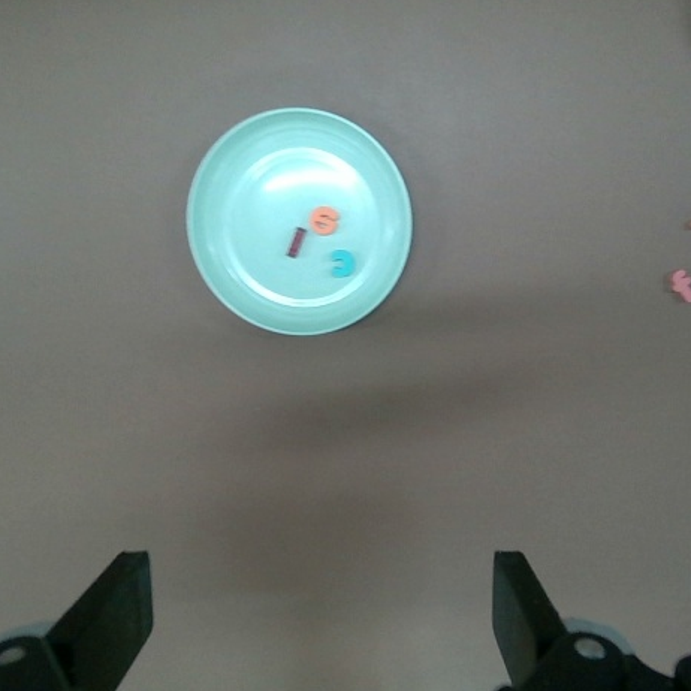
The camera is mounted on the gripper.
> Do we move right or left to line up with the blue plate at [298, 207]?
left
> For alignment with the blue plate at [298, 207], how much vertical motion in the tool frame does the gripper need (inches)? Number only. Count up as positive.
+6.1
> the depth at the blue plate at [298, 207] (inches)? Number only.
20.7
